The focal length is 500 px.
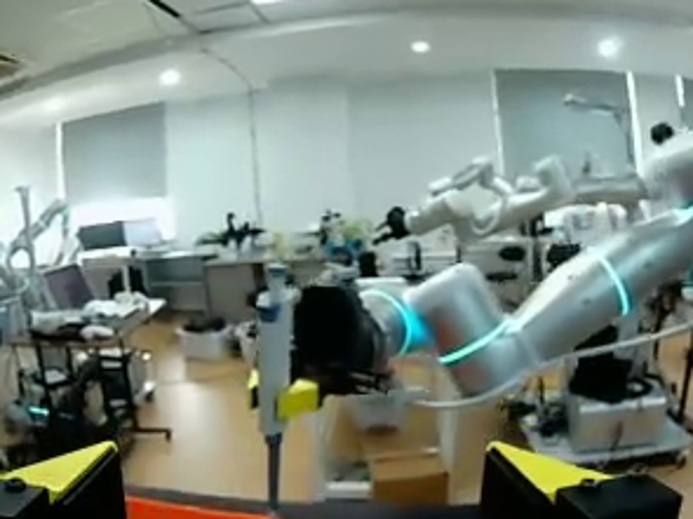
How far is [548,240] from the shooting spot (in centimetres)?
441.7

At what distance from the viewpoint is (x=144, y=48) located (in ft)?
11.770

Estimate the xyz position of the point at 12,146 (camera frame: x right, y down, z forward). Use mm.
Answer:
(-4058, -1427, 5028)

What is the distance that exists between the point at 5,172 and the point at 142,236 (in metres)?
1.963

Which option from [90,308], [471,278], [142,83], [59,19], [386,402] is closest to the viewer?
[471,278]

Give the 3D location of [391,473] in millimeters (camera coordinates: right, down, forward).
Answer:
(167, 741, 1623)

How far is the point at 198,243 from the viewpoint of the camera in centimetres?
458.2

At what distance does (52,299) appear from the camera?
1.951 m

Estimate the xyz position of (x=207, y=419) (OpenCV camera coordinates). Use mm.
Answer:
(-785, 922, 2687)

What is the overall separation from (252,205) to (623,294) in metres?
4.895

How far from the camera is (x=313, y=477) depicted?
2.049 meters

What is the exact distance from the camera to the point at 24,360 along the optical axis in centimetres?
339.3

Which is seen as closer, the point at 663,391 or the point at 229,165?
the point at 663,391

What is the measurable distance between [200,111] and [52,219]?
2.567m

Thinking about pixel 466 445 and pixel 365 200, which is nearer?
pixel 466 445

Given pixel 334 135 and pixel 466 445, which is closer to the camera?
pixel 466 445

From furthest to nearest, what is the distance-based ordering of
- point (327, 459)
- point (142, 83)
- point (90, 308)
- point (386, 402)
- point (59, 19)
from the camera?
point (142, 83), point (59, 19), point (386, 402), point (327, 459), point (90, 308)

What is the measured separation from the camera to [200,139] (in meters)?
5.197

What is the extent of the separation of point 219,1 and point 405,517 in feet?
10.992

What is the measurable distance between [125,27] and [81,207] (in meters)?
2.992

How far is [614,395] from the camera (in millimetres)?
1908

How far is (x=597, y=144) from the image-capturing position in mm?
4901

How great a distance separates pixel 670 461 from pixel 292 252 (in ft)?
11.106
